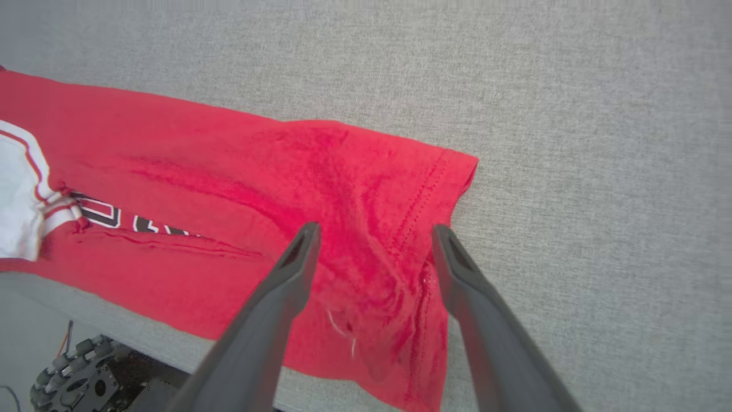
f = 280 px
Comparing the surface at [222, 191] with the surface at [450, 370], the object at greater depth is the surface at [222, 191].
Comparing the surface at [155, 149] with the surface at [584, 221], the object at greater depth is the surface at [155, 149].
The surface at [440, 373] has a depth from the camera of 5 inches.
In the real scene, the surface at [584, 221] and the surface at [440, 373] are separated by 4 inches, point to point.
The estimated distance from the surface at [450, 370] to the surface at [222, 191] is 6 inches.
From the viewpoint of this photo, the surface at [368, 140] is 6 inches away.
